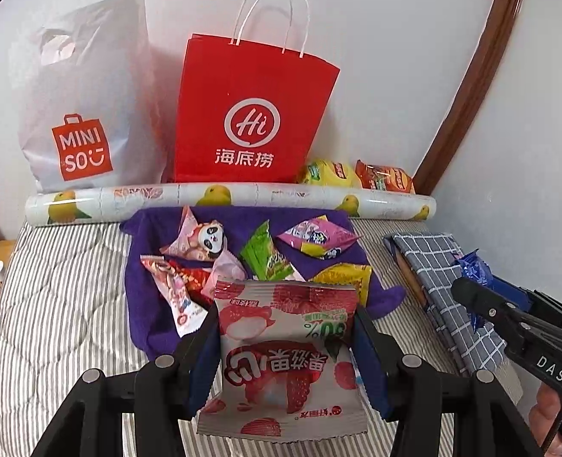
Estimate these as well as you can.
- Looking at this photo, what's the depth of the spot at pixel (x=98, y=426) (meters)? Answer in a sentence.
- The spot at pixel (x=98, y=426) is at a depth of 0.041 meters.
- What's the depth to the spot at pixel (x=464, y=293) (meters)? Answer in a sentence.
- Seen from the camera, the spot at pixel (x=464, y=293) lies at a depth of 0.142 meters.
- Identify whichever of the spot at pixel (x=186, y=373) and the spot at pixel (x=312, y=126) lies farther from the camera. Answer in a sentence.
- Of the spot at pixel (x=186, y=373) and the spot at pixel (x=312, y=126), the more distant from the viewpoint is the spot at pixel (x=312, y=126).
